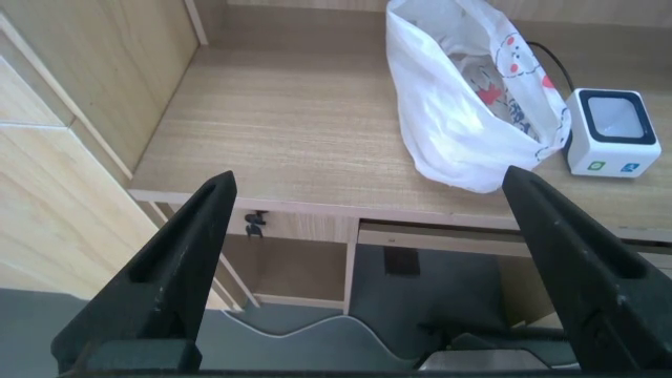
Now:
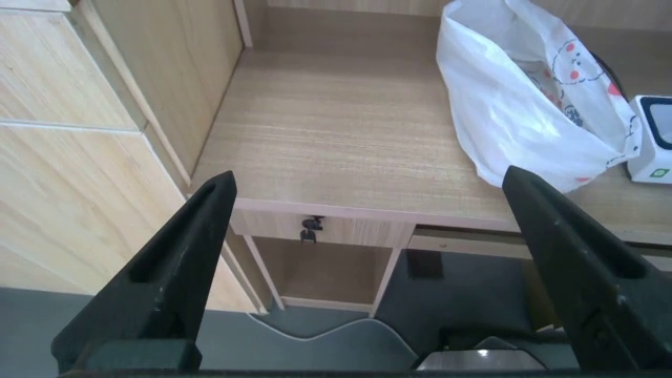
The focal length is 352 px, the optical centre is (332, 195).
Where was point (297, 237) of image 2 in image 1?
[244, 232]
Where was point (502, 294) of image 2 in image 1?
[478, 291]
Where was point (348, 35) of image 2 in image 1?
[304, 32]
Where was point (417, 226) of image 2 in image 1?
[360, 220]
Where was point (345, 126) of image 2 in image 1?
[291, 122]
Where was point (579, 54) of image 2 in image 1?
[518, 47]
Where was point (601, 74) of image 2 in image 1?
[537, 66]
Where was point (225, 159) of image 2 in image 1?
[168, 155]
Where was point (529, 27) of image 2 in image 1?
[476, 22]
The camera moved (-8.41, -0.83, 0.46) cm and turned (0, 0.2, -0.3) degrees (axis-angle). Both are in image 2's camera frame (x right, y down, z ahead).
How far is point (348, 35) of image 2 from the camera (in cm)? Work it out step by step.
In image 1: (304, 32)
Lens distortion: small
With the camera's turn undone = (304, 32) rotated by (0, -0.2, 0.3) degrees = (304, 32)
Disparity in x = 304 - 348 = -44 px
Pixels from centre = 304 - 332 = -28 px
Depth = (focal length × move right - pixels from centre × move ahead) / disparity = (352 × (-8.41) - (-28) × 0.46) / (-44) = (-2960.32 - (-12.88)) / (-44) = -2947.44 / (-44) = 67.0 cm
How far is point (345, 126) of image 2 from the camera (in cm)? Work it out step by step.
In image 1: (291, 122)
Lens distortion: small
With the camera's turn undone = (291, 122) rotated by (0, -0.2, 0.3) degrees = (290, 122)
Disparity in x = 290 - 345 = -55 px
Pixels from centre = 290 - 332 = -42 px
Depth = (focal length × move right - pixels from centre × move ahead) / disparity = (352 × (-8.41) - (-42) × 0.46) / (-55) = (-2960.32 - (-19.32)) / (-55) = -2941 / (-55) = 53.5 cm
